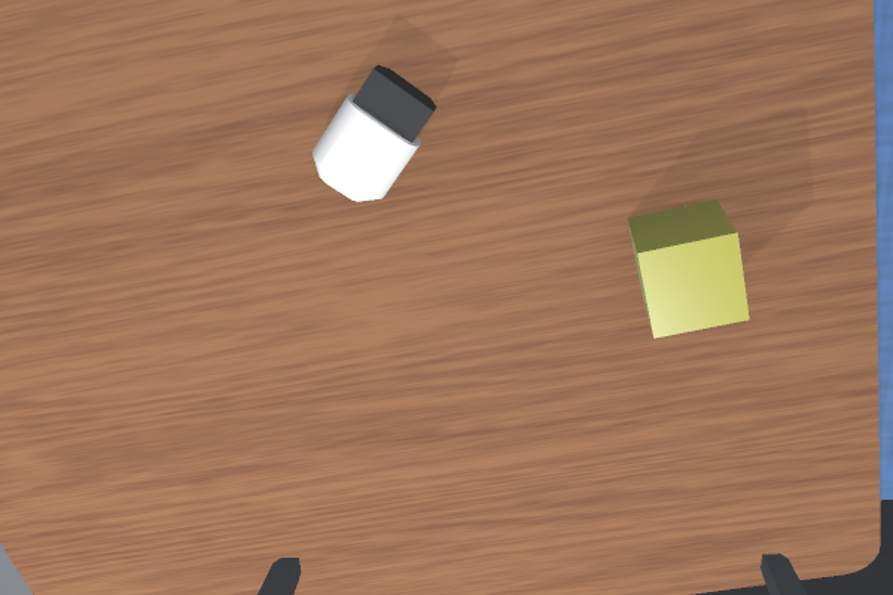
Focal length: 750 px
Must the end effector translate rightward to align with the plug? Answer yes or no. No
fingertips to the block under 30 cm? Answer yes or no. Yes
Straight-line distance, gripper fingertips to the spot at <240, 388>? Measured from the fingertips, the spot at <240, 388> is 21.5 cm away.
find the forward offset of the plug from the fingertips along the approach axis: The forward distance from the fingertips along the gripper's pointing direction to the plug is 14.4 cm.
